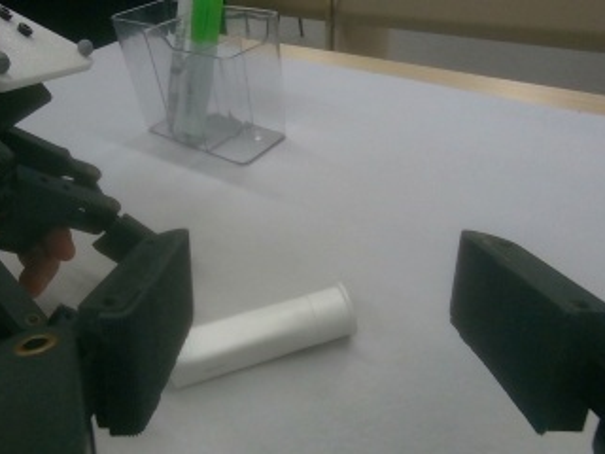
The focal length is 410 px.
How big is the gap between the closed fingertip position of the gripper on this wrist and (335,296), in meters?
0.089

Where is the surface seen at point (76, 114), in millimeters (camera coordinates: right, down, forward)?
(-237, -118, 420)

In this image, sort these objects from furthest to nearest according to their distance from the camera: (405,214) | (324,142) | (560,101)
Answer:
(560,101), (324,142), (405,214)

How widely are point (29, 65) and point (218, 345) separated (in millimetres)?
132

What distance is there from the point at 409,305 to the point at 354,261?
0.138 feet

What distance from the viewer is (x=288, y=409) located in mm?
182

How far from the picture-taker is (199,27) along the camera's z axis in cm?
32.2

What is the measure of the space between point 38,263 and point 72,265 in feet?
0.185

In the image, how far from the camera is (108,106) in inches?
16.89

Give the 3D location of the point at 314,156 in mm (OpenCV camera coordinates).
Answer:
(10, -58, 338)

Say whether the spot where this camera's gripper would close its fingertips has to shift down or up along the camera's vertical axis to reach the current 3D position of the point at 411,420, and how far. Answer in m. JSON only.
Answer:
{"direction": "down", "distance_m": 0.076}

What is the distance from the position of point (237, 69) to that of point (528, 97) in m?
0.329

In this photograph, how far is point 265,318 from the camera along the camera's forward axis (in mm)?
192

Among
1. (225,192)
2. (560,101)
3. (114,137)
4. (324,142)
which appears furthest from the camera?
(560,101)

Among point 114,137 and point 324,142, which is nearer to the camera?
point 324,142

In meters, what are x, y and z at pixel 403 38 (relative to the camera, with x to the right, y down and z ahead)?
(0.543, -1.013, 2.230)

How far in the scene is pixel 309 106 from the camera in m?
0.405

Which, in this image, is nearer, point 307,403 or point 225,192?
point 307,403

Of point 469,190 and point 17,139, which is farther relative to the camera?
point 469,190

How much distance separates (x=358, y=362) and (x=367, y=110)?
26.4 centimetres

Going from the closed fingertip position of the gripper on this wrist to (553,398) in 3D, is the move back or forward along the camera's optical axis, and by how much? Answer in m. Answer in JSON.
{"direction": "back", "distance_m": 0.043}

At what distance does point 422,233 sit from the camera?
26.4 centimetres

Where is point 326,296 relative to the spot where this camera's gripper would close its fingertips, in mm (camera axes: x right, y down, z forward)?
(7, 27, 85)

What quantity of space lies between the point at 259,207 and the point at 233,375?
128mm

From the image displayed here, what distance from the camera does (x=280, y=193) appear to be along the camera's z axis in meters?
0.301

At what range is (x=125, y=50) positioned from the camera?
33.0cm

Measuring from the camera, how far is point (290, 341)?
0.190m
